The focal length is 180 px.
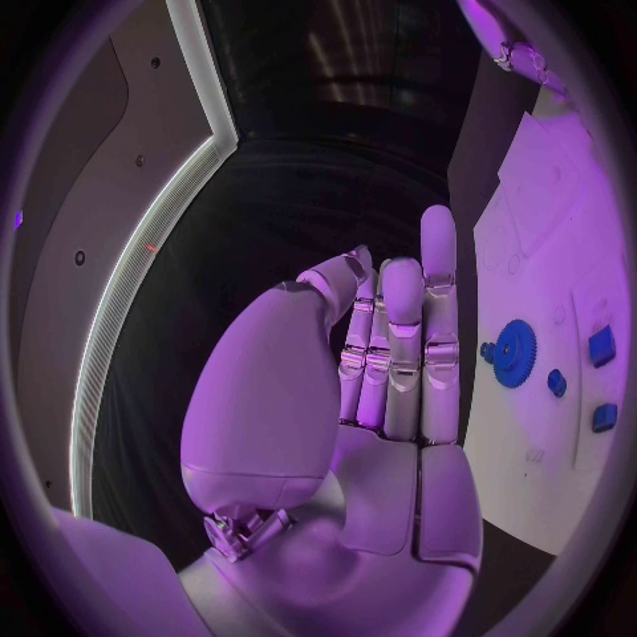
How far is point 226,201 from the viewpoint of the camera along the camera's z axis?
0.905 meters

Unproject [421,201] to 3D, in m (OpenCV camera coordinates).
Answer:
(0.437, -0.413, 0.654)

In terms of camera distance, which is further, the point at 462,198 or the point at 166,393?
the point at 166,393

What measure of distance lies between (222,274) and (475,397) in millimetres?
876

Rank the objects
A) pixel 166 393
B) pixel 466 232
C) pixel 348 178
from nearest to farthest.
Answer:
pixel 466 232 → pixel 166 393 → pixel 348 178

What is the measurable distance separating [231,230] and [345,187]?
0.574 m

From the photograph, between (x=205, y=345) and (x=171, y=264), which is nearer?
(x=205, y=345)

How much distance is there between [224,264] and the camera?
0.731 m

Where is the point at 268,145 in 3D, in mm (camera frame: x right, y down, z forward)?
(-376, -1006, 1046)

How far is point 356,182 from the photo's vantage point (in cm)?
74.3

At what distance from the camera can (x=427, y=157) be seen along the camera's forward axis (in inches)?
27.26

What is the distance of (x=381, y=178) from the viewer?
728mm

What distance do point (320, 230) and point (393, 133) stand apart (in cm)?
63.1

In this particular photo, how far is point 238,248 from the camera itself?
29.31 inches

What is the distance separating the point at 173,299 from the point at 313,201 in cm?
78.9

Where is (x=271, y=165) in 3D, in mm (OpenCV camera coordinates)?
(-302, -755, 933)

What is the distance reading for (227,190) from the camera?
0.948 metres

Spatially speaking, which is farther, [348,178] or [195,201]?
[195,201]

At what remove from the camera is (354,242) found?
0.650 meters

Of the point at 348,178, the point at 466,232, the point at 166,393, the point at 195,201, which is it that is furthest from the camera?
the point at 195,201

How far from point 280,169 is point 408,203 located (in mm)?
709

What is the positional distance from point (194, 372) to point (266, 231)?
0.557 m

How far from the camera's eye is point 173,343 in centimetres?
64.8
